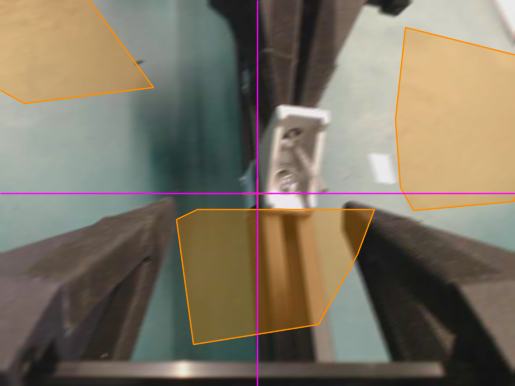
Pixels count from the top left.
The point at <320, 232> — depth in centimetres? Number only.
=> 23.4
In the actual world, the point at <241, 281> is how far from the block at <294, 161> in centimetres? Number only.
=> 5.4
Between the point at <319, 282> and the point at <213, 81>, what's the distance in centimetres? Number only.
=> 13.4
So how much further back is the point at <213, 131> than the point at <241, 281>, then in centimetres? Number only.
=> 4.0
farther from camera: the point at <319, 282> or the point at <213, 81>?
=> point at <213, 81>
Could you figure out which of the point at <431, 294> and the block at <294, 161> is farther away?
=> block at <294, 161>
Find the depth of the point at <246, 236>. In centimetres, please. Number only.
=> 22.2
